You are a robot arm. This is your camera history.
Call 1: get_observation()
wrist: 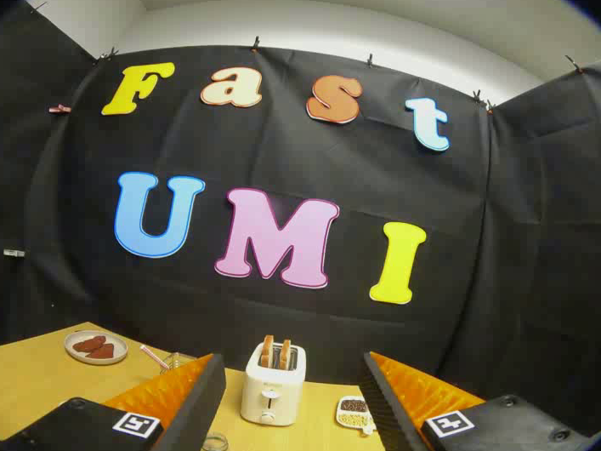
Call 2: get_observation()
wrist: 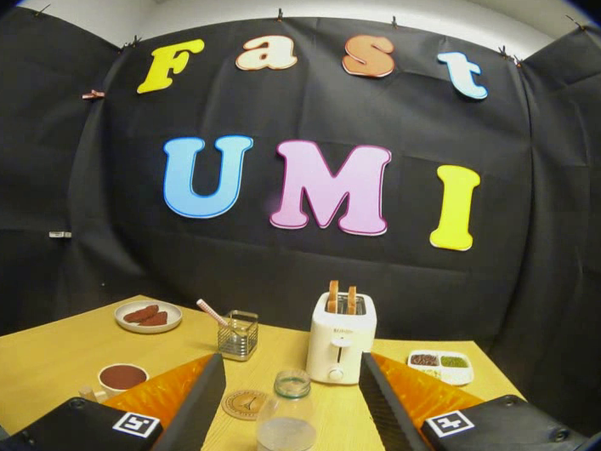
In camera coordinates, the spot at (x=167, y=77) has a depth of 925 millimetres.
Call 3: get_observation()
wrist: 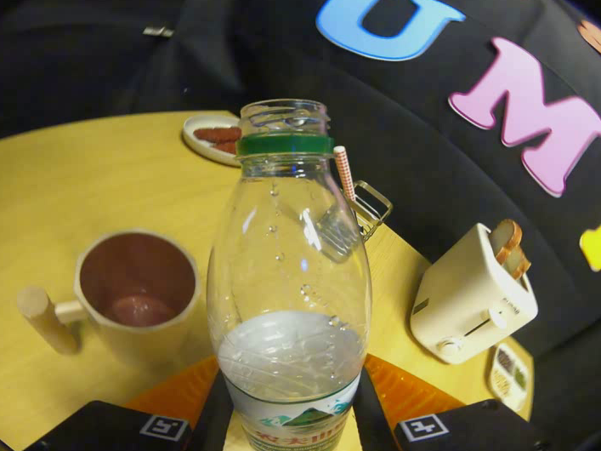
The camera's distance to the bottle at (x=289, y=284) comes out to 87 millimetres.
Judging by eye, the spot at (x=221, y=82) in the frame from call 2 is 882 millimetres from the camera.
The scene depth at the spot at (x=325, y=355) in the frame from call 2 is 451 millimetres.
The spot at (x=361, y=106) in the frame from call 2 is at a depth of 799 millimetres.
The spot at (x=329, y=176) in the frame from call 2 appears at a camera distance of 801 millimetres.
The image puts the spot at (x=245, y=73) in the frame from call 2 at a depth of 869 millimetres.
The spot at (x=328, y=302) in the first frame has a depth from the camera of 797 millimetres.
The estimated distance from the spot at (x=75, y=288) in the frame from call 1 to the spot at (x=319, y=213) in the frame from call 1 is 984 millimetres.
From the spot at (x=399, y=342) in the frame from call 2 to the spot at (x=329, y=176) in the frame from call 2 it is 570 millimetres.
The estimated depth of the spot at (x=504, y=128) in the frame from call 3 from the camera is 436 millimetres.
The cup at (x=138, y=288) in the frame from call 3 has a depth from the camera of 193 millimetres.
